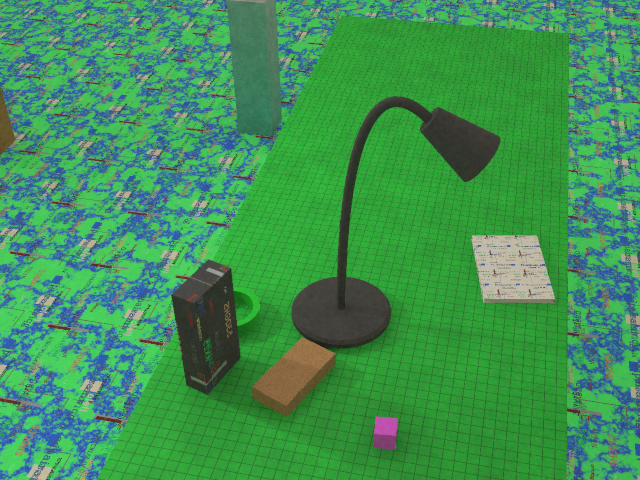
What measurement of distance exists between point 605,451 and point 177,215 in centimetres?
169.7

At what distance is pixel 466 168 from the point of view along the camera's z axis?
3.604 ft

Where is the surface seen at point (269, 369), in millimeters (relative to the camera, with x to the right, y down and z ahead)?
(-75, 191, 1237)

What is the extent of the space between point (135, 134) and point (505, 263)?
2.463 metres

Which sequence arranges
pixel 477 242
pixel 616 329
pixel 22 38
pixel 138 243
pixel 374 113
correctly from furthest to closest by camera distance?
1. pixel 22 38
2. pixel 138 243
3. pixel 616 329
4. pixel 477 242
5. pixel 374 113

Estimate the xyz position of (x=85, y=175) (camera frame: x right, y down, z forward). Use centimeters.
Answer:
(-93.7, -25.8, 334.2)

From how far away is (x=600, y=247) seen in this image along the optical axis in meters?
2.926

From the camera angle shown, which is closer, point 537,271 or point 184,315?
point 184,315

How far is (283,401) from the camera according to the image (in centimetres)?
118.7

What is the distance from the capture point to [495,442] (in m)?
1.156

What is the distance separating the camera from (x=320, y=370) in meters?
1.236

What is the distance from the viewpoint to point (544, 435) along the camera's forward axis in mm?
1164

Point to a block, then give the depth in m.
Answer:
(385, 433), 1.133 m

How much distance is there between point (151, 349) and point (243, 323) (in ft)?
4.369

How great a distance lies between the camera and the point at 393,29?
7.326 ft

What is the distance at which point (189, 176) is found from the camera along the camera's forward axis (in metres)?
3.324

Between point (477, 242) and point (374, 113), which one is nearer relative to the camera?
point (374, 113)

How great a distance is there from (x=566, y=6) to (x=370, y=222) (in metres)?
3.506
